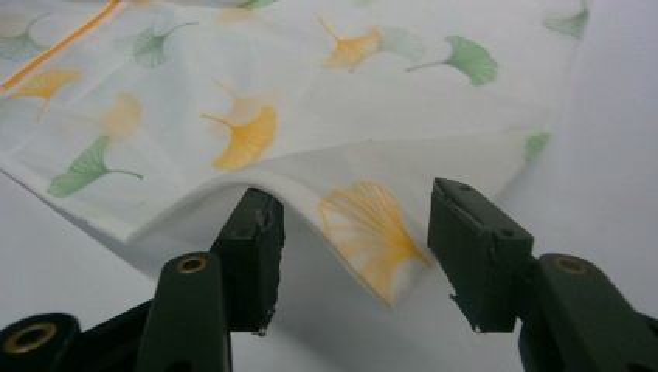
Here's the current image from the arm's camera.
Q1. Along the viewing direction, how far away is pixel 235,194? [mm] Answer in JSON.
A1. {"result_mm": 188}

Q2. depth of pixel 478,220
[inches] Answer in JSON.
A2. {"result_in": 3.2}

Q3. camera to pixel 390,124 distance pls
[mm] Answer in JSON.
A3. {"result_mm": 218}

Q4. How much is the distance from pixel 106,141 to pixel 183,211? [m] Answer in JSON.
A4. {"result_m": 0.099}

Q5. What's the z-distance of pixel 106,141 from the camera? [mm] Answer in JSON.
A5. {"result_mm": 238}

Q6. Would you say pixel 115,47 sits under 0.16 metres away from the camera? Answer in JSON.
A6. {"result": false}

